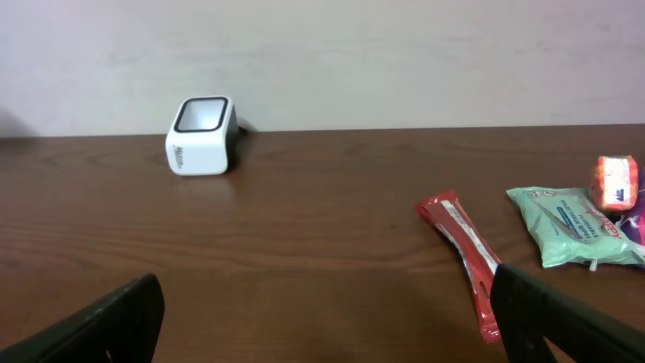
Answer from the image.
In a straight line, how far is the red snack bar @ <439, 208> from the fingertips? 31.4 centimetres
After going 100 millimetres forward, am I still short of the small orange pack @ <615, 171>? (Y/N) Y
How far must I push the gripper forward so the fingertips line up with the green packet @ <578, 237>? 19.3 centimetres
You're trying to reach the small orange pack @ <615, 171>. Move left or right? right
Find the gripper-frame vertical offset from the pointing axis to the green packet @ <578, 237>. 11.0 centimetres down
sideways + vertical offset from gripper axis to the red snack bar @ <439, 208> 13.7 centimetres to the right, 11.4 centimetres down
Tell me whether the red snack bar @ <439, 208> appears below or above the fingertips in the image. above
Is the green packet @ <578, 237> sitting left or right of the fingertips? right
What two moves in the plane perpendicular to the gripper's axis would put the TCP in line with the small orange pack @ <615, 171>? 30.1 centimetres to the right, 5.9 centimetres down
